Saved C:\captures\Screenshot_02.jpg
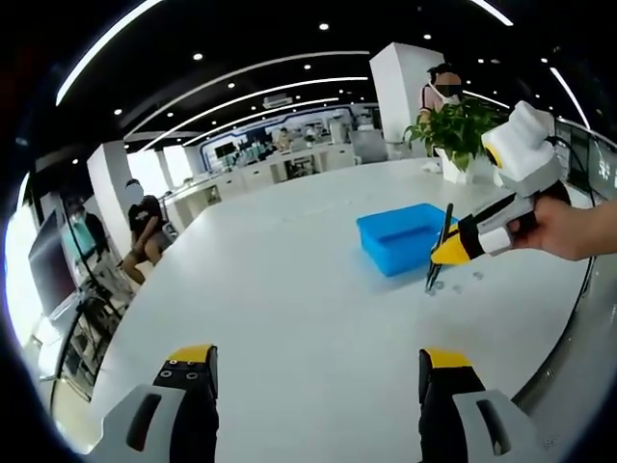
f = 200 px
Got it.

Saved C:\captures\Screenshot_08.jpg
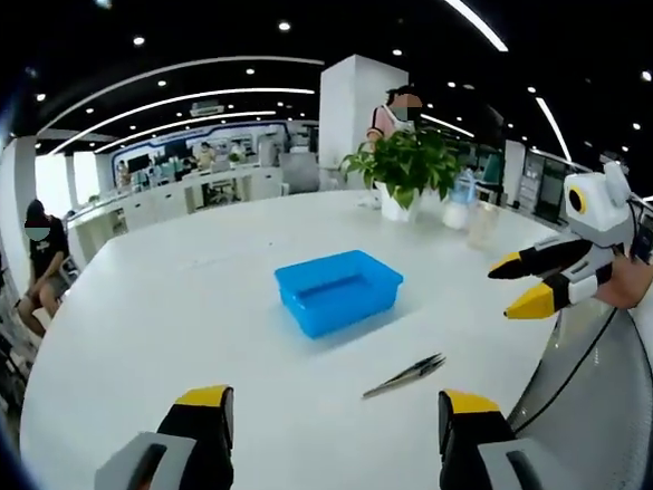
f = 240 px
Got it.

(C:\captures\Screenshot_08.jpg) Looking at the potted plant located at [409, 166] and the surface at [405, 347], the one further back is the potted plant located at [409, 166].
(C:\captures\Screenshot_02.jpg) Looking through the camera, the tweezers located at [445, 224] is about 0.19 m away.
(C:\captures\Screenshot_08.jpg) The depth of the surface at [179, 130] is 4.04 m.
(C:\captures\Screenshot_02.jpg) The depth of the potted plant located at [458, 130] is 0.45 m.
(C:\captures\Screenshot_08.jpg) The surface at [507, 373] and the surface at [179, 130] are 5.89 m apart.
